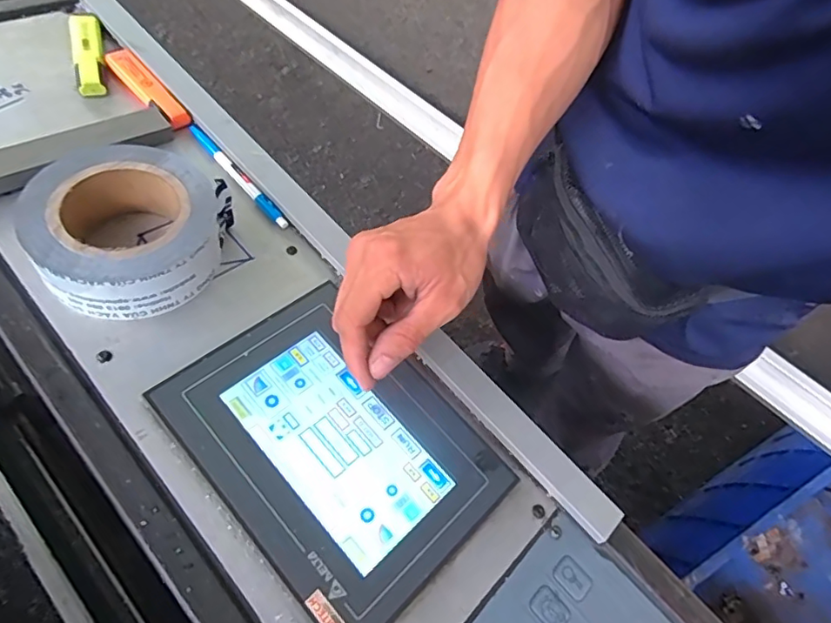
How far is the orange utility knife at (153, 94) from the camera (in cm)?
51.5
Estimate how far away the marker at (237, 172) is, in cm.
48.6
